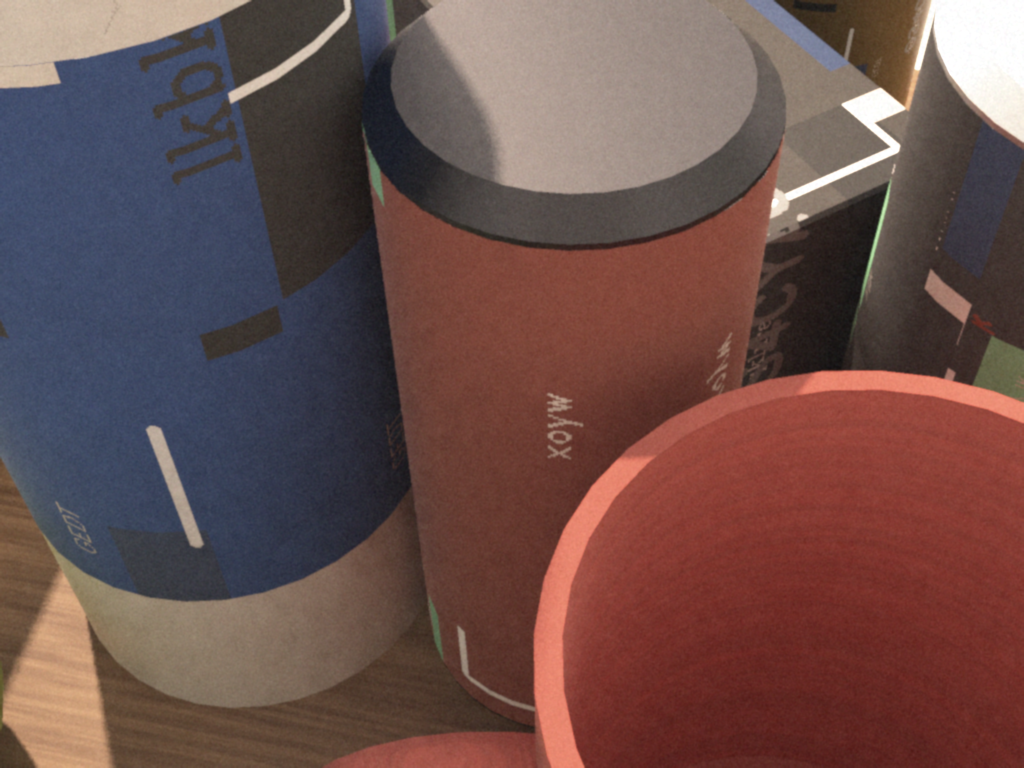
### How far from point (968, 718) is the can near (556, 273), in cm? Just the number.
10.4

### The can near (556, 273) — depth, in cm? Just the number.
15.3

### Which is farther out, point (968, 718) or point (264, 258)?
point (968, 718)

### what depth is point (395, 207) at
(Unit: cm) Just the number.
16.1

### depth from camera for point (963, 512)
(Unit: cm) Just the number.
17.4

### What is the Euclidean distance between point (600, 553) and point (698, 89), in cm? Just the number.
5.7

